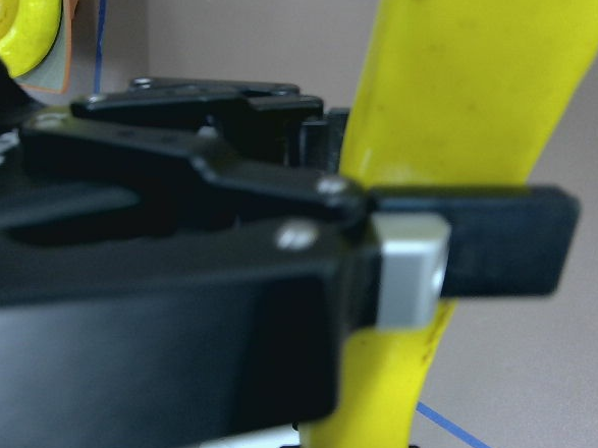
From the camera's viewpoint, the closer of point (469, 13) and point (414, 336) is point (469, 13).
Point (43, 34) sits deeper in the scene than point (436, 232), by 390mm.
The camera sees point (441, 395) at a depth of 404mm.
Point (414, 336) and point (469, 13) are 69mm apart.
